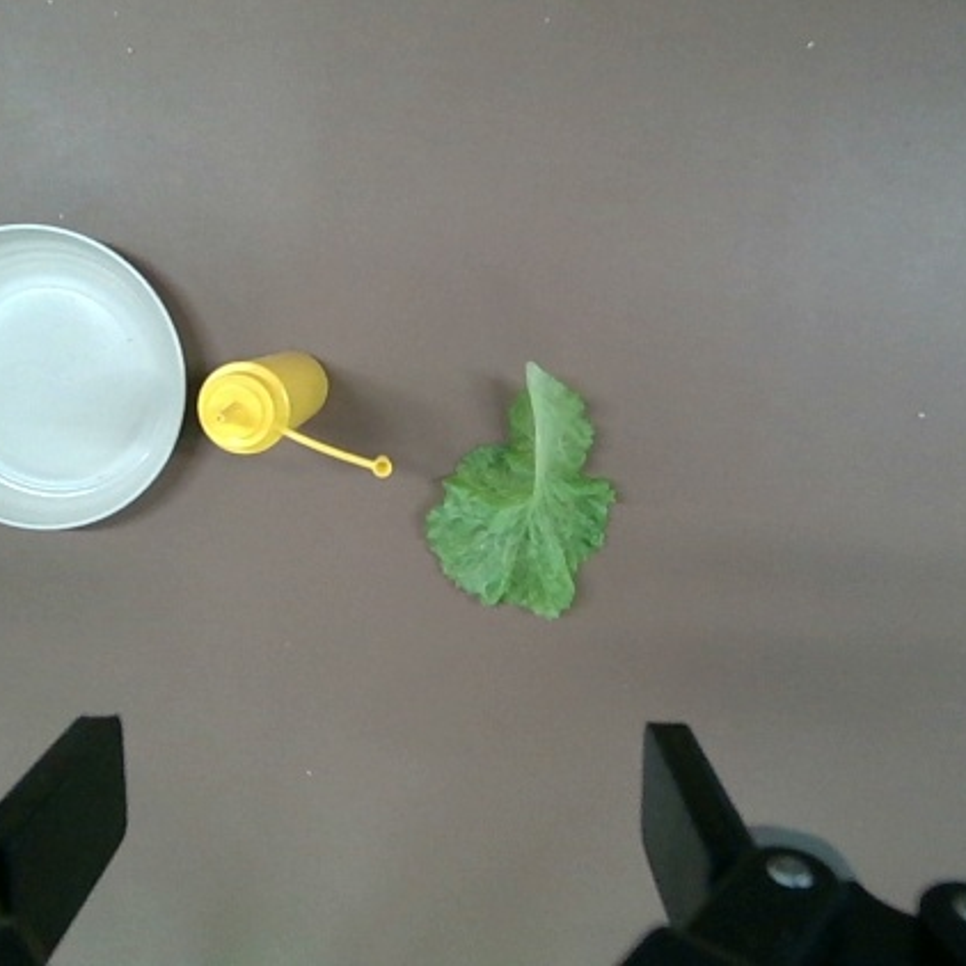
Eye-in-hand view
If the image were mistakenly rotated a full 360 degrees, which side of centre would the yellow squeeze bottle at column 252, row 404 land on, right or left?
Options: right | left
left
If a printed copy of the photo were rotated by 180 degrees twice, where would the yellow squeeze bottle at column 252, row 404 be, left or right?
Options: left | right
left
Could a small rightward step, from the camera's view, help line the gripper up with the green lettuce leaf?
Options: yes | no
yes
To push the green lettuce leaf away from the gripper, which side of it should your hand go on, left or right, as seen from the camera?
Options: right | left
left
